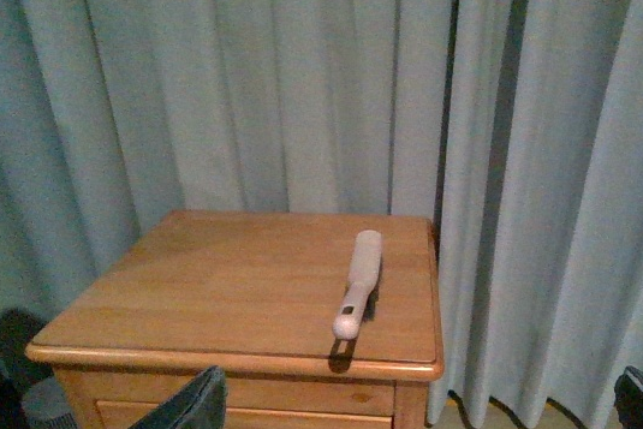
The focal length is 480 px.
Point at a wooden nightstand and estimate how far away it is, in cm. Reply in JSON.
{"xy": [238, 292], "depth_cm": 63.0}
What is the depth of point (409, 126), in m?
0.762
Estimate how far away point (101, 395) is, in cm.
58.6
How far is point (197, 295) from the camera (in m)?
0.626
